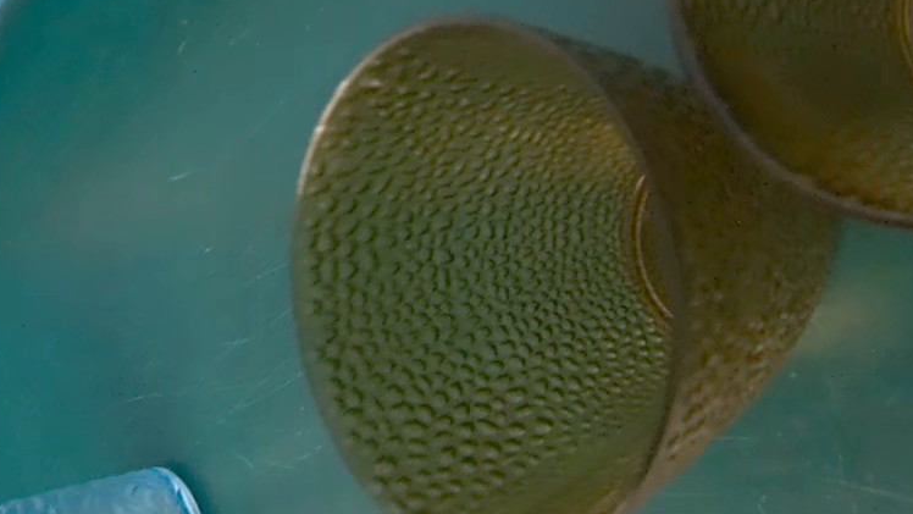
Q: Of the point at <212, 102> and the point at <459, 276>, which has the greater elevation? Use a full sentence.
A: The one that's higher is the point at <459, 276>.
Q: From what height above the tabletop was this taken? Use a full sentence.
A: The lens's height over the tabletop is 18.6 centimeters.
